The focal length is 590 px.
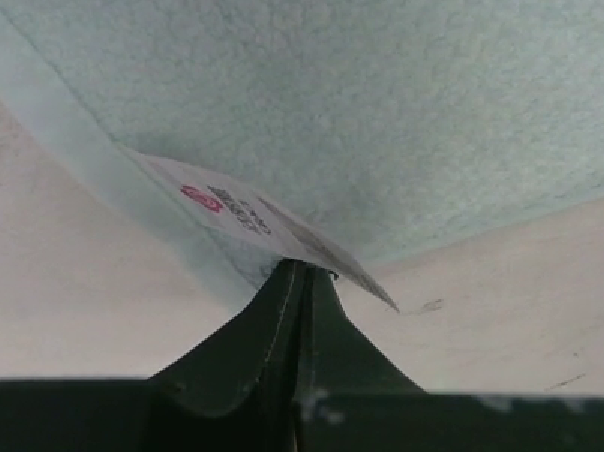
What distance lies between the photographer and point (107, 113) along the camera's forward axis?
104mm

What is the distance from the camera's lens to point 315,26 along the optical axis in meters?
0.094

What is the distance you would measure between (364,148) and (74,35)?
5.6 cm

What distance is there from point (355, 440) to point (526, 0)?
0.277 ft

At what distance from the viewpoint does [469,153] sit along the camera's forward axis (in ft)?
0.400

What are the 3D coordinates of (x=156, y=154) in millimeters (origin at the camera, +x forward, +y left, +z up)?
(114, 28, 14)

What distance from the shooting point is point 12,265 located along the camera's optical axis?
0.138 m

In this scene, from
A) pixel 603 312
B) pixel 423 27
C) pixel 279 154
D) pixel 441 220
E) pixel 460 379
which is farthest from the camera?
pixel 460 379

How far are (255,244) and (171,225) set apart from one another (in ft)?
0.064

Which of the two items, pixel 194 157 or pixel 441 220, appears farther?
pixel 441 220

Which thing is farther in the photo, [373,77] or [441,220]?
[441,220]

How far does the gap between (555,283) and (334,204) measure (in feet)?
0.269

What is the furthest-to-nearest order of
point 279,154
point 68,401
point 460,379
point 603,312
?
point 460,379 > point 603,312 > point 279,154 > point 68,401

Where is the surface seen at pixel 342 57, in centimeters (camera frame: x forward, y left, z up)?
(9.9, -0.7, 2.9)

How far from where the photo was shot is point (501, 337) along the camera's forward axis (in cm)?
19.9

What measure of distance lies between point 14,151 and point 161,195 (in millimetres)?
28

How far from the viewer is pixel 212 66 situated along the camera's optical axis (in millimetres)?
98

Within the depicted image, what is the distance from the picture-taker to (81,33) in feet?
0.298

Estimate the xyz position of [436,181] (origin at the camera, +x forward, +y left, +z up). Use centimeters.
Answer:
(12.8, -3.0, 1.0)

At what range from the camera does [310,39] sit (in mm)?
96

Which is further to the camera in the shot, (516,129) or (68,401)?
(516,129)

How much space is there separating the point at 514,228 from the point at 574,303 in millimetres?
55

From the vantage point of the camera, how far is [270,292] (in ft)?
0.393
